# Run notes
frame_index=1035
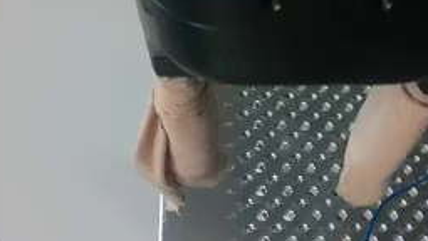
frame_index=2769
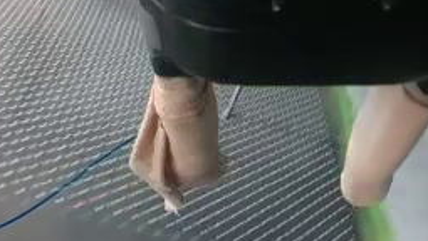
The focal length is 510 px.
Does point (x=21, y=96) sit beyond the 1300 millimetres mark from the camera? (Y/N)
N
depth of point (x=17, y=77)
It's about 703 millimetres away.
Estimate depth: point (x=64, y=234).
532 millimetres from the camera.
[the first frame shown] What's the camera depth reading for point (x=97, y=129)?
About 415 millimetres.
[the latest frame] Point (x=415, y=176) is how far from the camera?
839 millimetres, roughly.
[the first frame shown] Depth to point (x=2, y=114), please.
Somewhere near 418 millimetres.
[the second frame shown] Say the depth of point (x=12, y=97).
I'd estimate 669 millimetres.
